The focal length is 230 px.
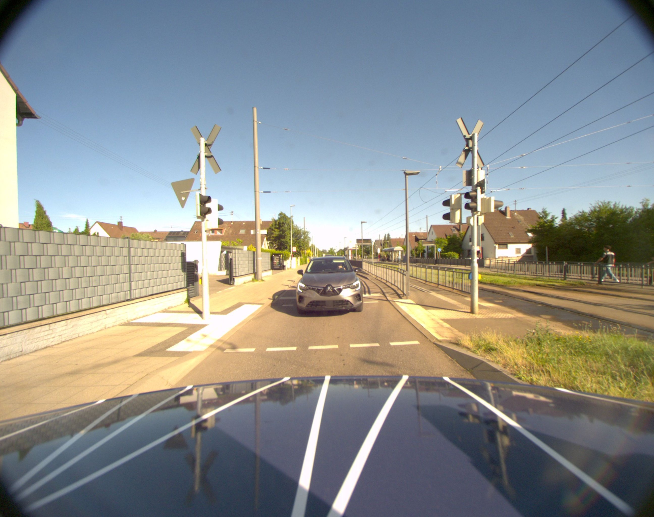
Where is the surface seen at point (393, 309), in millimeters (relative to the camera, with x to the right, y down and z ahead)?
(2023, 1474, 7076)

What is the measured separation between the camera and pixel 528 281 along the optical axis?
12853 mm

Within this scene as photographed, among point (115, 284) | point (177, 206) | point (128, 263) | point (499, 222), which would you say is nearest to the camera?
point (115, 284)

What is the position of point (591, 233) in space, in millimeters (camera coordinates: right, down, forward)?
(25841, -2730, 22595)

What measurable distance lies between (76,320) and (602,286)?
1845cm

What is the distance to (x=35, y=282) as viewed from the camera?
143 inches

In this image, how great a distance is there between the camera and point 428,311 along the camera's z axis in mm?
6631

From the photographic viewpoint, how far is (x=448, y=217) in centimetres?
603

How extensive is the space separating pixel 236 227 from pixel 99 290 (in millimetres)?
52359

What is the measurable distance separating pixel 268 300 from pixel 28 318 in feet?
19.9

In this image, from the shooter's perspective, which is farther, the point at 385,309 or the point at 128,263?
the point at 385,309

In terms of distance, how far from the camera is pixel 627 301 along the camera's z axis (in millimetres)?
7465

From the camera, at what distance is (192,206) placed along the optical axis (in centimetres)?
522

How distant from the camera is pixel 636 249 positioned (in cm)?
1797

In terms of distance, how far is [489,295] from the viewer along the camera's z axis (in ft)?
29.8

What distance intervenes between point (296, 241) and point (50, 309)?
38.1m

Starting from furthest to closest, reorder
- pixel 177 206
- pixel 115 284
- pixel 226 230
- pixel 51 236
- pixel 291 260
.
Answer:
pixel 226 230
pixel 291 260
pixel 51 236
pixel 177 206
pixel 115 284

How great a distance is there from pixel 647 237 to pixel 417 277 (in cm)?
2235

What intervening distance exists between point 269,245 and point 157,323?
122 feet

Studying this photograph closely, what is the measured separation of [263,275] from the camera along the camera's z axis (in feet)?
56.0

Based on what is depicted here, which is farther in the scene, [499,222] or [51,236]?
[499,222]

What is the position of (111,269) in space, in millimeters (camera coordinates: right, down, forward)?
(-4660, 191, 4940)
